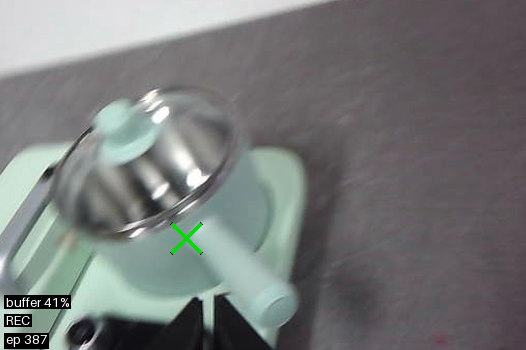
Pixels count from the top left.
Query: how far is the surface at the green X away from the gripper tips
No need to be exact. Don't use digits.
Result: nineteen centimetres
